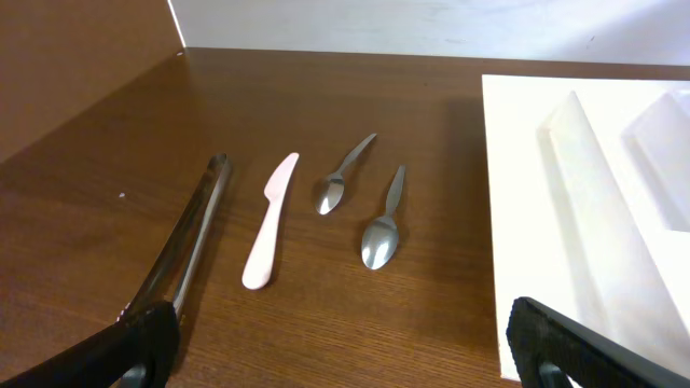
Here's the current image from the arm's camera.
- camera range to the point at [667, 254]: 9 in
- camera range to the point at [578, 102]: 13 in
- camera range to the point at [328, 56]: 23 in
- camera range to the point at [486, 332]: 9 in
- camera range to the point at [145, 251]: 12 in
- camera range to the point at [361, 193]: 13 in
